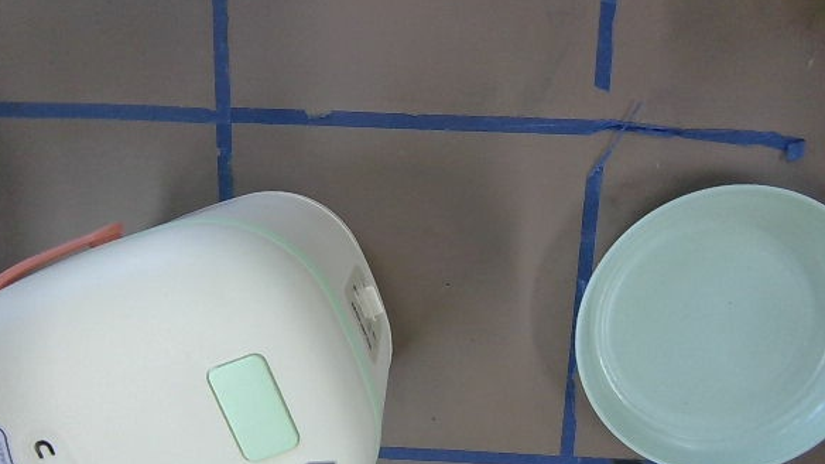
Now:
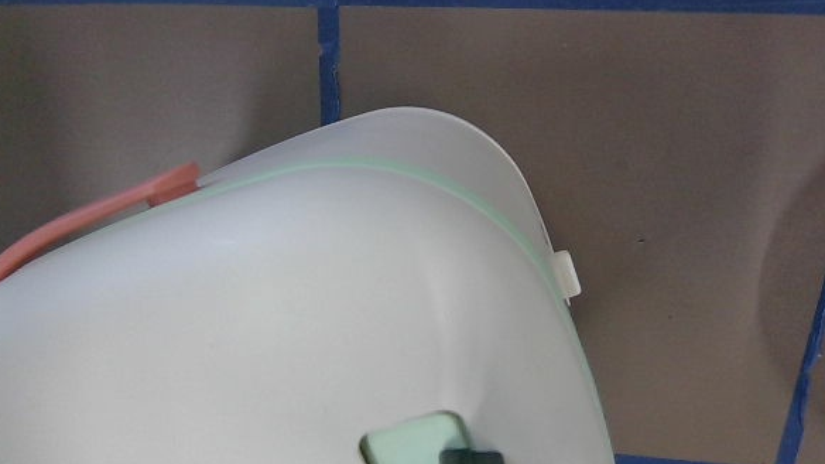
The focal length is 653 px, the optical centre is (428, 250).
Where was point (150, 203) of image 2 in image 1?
[90, 245]
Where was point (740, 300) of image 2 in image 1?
[519, 326]
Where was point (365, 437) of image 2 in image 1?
[212, 370]
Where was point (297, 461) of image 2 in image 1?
[173, 387]
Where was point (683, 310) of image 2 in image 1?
[480, 334]
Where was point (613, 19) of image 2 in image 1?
[415, 134]
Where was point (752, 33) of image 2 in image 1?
[505, 144]
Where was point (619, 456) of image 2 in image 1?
[449, 451]
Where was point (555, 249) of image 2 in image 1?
[388, 291]
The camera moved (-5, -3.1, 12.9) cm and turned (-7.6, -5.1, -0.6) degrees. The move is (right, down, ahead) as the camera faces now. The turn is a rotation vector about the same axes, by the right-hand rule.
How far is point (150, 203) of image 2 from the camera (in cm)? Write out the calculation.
Match in image 1: (90, 245)
Lens distortion: small
Without the rotation = (90, 245) rotated by (7.6, 5.1, 0.6) degrees = (158, 157)
Disparity in y = 157 - 203 = -46 px
Pixels from centre = 157 - 250 = -93 px
Depth = (focal length * move down - pixels from centre * move ahead) / disparity = (653 * (-3.1) - (-93) * 12.9) / (-46) = (-2024.3 - (-1199.7)) / (-46) = -824.6 / (-46) = 17.9 cm
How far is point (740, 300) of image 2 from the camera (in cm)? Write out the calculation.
Match in image 1: (519, 326)
Lens distortion: small
Without the rotation = (519, 326) rotated by (7.6, 5.1, 0.6) degrees = (578, 241)
Disparity in x = 578 - 740 = -162 px
Pixels from centre = 578 - 428 = 150 px
Depth = (focal length * move right - pixels from centre * move ahead) / disparity = (653 * (-5) - 150 * 12.9) / (-162) = (-3265 - 1935) / (-162) = -5200 / (-162) = 32.1 cm
